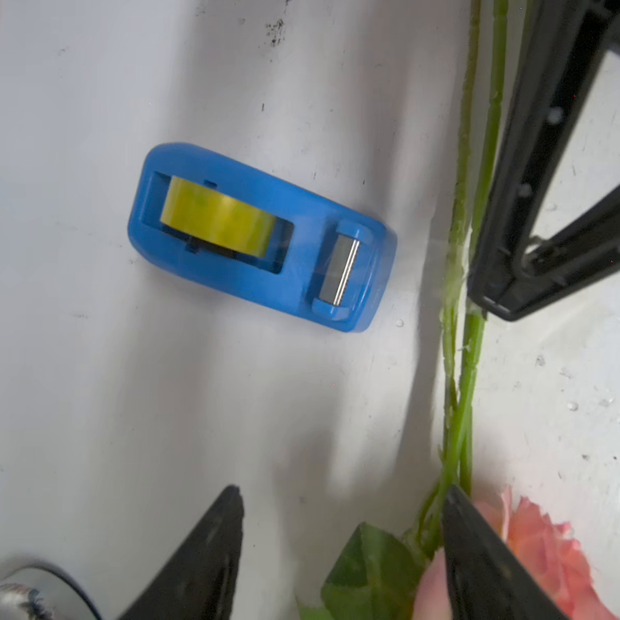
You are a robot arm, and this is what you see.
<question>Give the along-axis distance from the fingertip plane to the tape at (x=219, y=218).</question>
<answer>approx. 72 mm</answer>
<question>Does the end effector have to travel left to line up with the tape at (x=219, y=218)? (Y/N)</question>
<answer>Y</answer>
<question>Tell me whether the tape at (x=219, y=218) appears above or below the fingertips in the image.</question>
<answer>above</answer>
